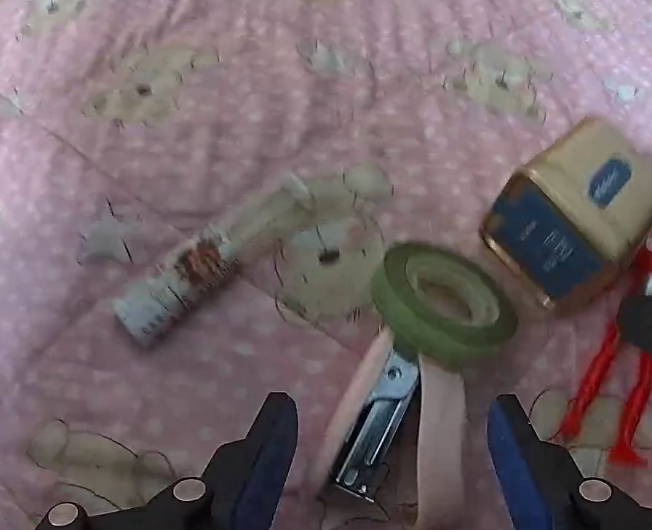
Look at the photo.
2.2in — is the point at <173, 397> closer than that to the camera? no
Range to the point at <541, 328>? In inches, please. 5.9in
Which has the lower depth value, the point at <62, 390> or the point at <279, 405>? the point at <279, 405>
